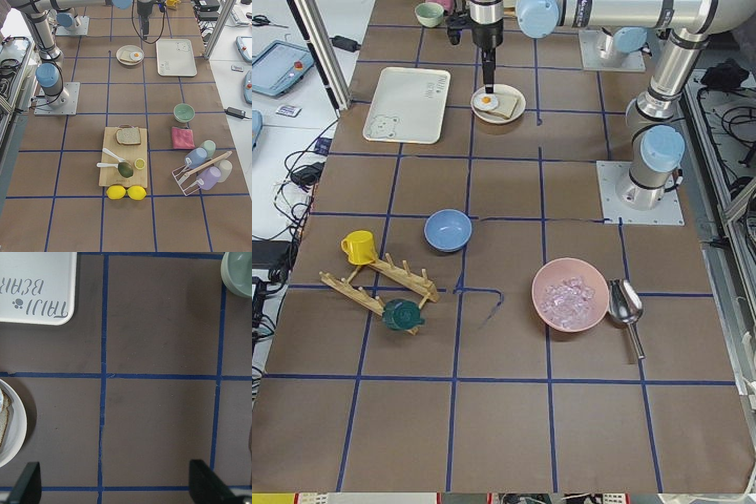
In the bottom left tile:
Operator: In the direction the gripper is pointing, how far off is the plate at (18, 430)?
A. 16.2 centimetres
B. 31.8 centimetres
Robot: B
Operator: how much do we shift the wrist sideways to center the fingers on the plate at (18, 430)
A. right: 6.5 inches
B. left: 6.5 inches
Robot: B
